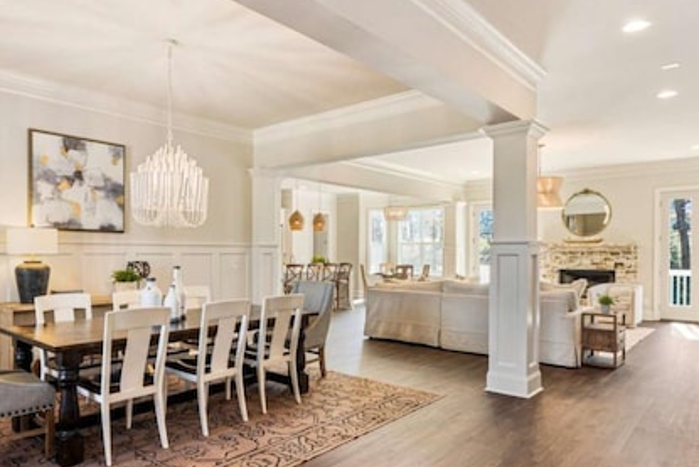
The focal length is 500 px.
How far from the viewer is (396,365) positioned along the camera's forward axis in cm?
552

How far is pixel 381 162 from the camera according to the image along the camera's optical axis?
880 centimetres

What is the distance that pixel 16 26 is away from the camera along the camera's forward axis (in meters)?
3.47

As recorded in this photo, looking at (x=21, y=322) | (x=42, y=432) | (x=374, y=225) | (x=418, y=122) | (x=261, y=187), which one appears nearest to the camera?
(x=42, y=432)

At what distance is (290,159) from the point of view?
6.32 metres

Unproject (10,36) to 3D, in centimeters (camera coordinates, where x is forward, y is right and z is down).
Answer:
(364, -255, -148)

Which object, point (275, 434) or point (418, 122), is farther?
point (418, 122)

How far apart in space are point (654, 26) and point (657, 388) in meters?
3.10

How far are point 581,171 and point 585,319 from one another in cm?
502

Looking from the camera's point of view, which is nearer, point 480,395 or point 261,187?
point 480,395

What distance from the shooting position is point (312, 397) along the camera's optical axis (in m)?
4.22

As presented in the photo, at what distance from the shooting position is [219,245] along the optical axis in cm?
629

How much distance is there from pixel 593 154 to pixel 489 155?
5.51ft

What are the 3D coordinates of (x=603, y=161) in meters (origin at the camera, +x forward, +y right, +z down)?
(9.19, 4.38, -1.24)

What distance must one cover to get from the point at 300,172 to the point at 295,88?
94.6 inches

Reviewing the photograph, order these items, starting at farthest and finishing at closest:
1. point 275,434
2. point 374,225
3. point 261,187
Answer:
point 374,225 → point 261,187 → point 275,434

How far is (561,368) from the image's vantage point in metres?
5.51

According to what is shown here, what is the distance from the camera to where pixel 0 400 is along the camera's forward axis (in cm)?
249

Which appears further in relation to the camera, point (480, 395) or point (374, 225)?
point (374, 225)

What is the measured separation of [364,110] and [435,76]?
2419mm

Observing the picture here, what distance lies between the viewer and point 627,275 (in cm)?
954

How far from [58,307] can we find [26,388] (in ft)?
4.18

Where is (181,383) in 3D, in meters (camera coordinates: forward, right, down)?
(4.63, -1.62, 1.44)
